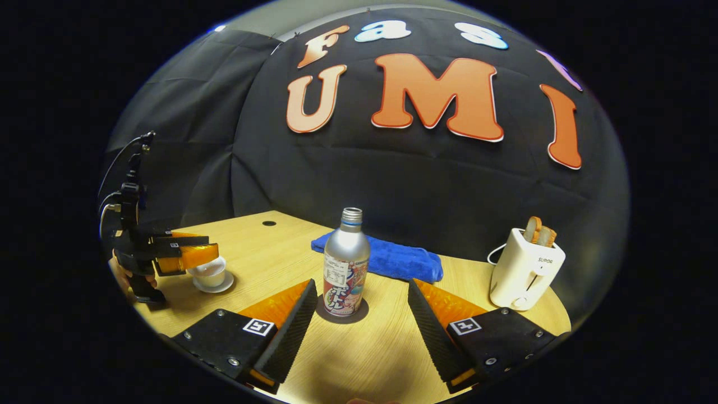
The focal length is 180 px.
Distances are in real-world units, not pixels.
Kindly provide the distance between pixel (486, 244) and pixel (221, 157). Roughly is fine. 38 cm
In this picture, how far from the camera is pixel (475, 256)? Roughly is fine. 13 cm
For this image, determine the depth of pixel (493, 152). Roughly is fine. 10 cm
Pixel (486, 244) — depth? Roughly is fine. 13 cm
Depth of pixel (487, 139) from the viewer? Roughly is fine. 10 cm
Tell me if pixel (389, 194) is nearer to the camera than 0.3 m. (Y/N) Y
